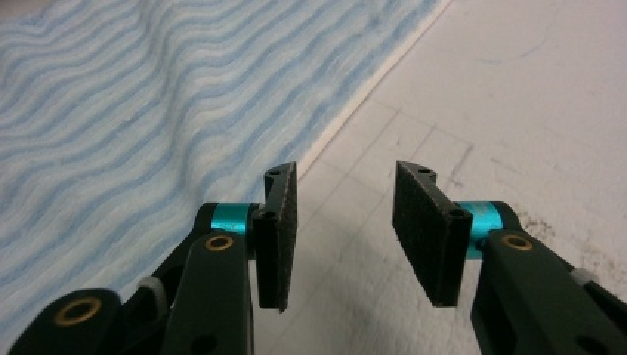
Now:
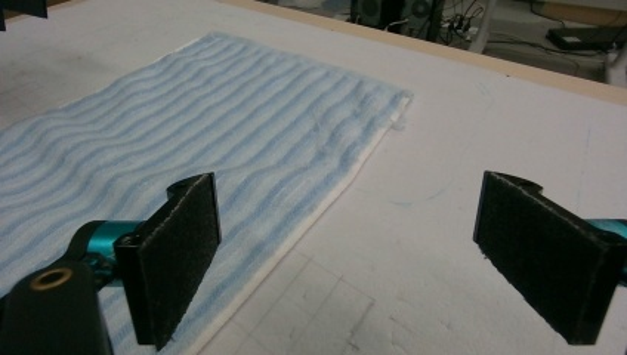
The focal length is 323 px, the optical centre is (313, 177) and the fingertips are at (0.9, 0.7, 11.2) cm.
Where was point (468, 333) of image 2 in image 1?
[577, 172]
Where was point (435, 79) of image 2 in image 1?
out of view
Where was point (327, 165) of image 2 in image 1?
[382, 33]
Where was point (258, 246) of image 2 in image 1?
[320, 108]
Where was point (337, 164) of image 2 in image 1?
[392, 33]
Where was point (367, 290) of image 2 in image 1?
[464, 137]
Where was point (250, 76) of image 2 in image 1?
out of view
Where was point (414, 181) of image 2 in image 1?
[498, 41]
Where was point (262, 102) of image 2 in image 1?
out of view
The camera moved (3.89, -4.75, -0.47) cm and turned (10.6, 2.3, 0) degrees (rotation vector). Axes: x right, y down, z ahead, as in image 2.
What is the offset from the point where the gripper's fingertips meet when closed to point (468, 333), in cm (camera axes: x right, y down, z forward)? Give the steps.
Same point in image 1: (577, 172)
Lens distortion: small
Without the rotation = (577, 172) rotated by (-10.6, -2.3, 0) degrees = (560, 232)
Shift in y = 232 - 333 = -101 px
Pixels from centre = 232 - 177 = 55 px
Depth = (focal length * move down - pixels from centre * move ahead) / shift = (323 * (-4.75) - 55 * (-0.47)) / (-101) = (-1534.25 - (-25.85)) / (-101) = -1508.4 / (-101) = 14.9 cm
Right of the camera = (x - centre x) * depth / focal length = (468 - 313) * 14.9 / 323 = 7.2 cm
Down from the camera = (y - centre y) * depth / focal length = (333 - 177) * 14.9 / 323 = 7.2 cm
Offset = (right, down, depth) - fingertips = (7.2, 7.2, 14.9) - (0.9, 0.7, 11.2) = (6.3, 6.5, 3.7) cm
Is that point where the fingertips would close? no
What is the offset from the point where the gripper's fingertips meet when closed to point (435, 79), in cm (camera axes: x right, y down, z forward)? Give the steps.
Same point in image 1: out of view, so can't triangulate
Depth: about 30.0 cm
Right of the camera: about 11.5 cm
Down from the camera: about -9.2 cm
Offset = (right, down, depth) - fingertips = (11.5, -9.2, 30.0) - (0.9, 0.7, 11.2) = (10.6, -9.9, 18.8) cm
Is that point where the fingertips would close? no
